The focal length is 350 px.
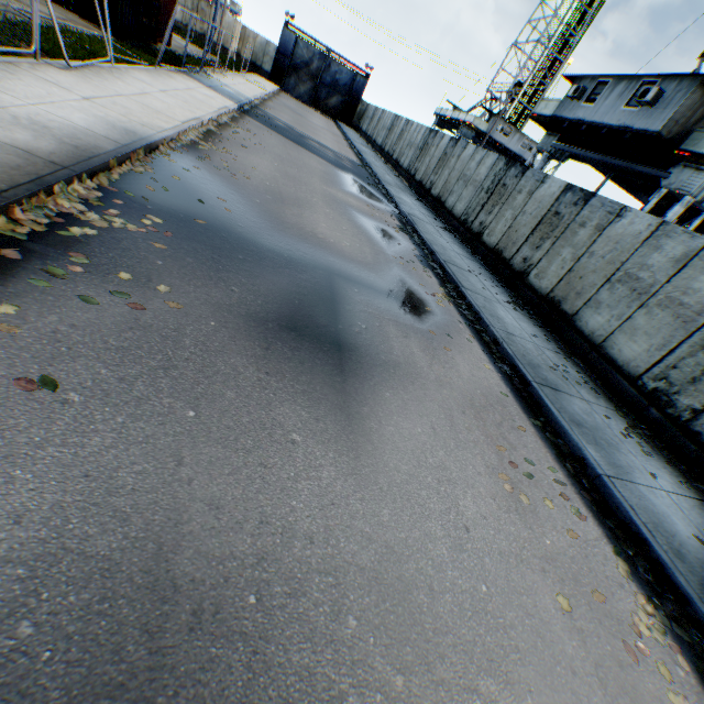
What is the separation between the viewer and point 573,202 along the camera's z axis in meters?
10.5

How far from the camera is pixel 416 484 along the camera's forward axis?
344 cm

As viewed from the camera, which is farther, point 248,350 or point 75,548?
point 248,350

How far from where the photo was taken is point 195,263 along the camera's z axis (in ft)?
15.3

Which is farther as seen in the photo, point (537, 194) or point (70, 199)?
point (537, 194)

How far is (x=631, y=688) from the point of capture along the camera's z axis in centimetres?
281

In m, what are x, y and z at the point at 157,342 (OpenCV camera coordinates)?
(-1.84, -0.09, 3.33)

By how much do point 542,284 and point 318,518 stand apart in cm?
1050

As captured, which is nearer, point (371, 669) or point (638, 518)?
point (371, 669)

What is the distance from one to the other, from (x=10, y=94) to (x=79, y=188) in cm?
280

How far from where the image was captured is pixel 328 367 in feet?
13.9

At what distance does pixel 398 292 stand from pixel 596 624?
18.9 ft

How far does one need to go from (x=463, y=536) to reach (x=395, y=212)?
13.4 meters

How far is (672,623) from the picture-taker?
3580 millimetres

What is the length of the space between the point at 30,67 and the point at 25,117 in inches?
127

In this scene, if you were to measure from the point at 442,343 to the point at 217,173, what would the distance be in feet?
20.6

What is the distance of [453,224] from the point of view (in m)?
16.4

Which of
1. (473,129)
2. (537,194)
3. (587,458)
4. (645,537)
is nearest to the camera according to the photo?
(645,537)

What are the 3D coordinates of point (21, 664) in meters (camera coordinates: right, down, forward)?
(-1.46, 1.38, 1.55)

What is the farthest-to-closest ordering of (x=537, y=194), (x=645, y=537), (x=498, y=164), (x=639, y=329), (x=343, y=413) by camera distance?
(x=498, y=164) → (x=537, y=194) → (x=639, y=329) → (x=645, y=537) → (x=343, y=413)

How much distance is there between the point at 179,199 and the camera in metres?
5.98

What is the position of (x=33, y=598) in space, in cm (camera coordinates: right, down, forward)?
(-155, 121, 172)

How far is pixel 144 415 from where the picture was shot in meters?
2.71
